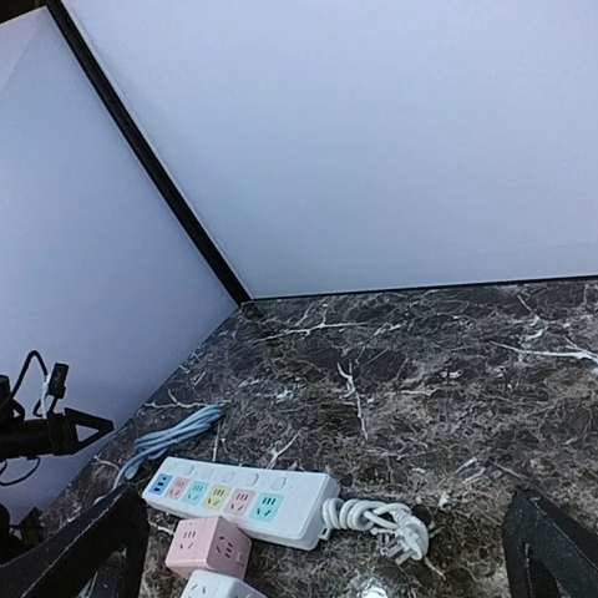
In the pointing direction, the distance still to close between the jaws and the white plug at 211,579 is 12 centimeters.
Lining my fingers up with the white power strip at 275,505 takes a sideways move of 5 centimeters to the left.
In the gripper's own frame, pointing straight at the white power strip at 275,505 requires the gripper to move down.
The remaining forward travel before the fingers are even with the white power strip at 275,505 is 21 centimeters.
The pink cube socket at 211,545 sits 34 centimeters from the gripper's fingertips.
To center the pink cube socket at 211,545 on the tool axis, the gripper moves 11 centimeters to the left and 28 centimeters down.
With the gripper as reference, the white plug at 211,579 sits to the left.
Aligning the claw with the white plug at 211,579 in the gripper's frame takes 10 centimeters to the left and 28 centimeters down.
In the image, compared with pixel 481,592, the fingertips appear higher.
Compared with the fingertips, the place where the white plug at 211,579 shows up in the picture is lower.
